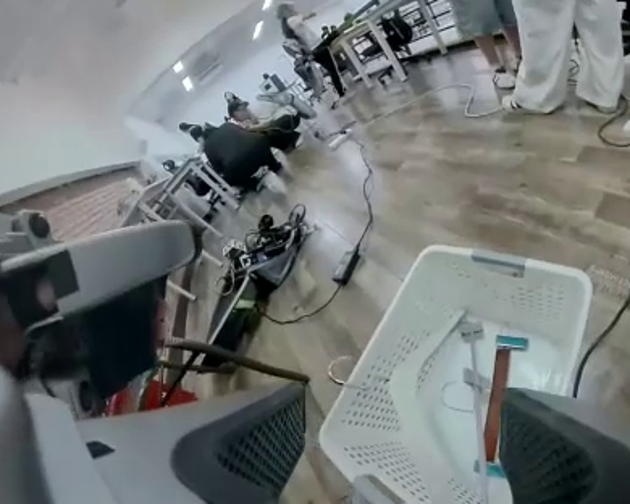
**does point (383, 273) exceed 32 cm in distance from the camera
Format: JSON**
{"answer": true}

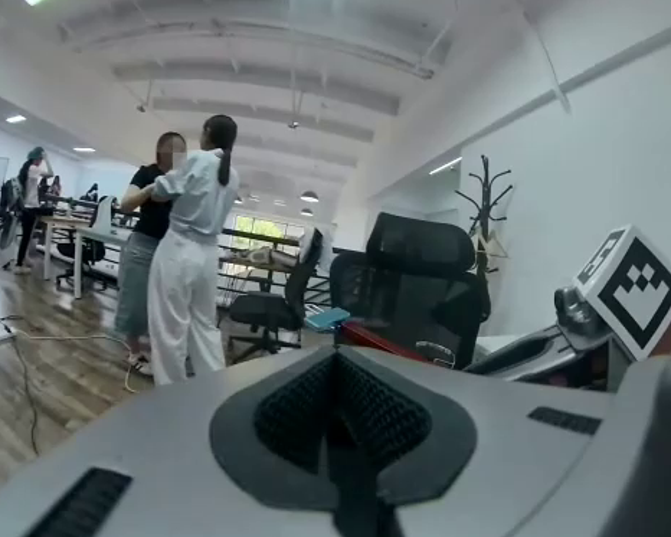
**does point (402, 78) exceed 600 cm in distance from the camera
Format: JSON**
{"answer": false}

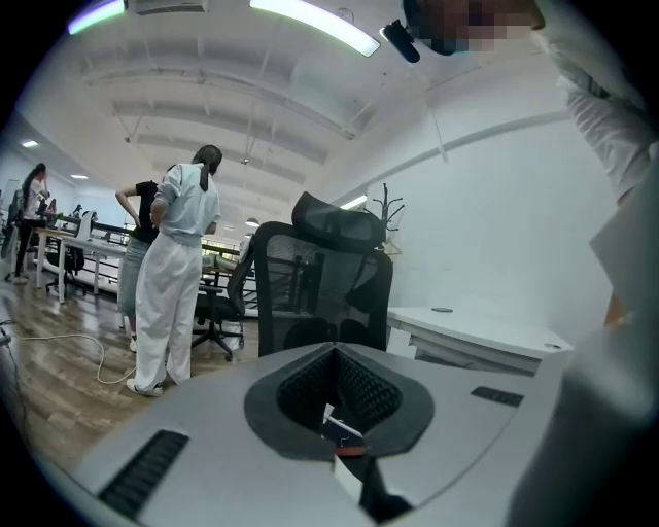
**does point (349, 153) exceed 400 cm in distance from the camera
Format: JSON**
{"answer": false}

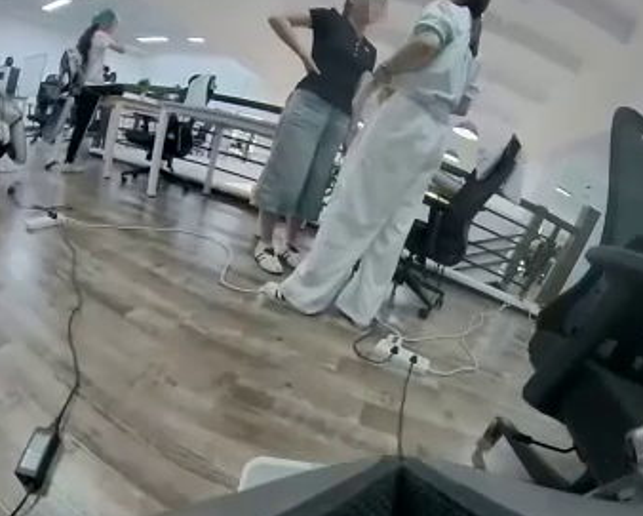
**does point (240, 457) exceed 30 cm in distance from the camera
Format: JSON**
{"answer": true}

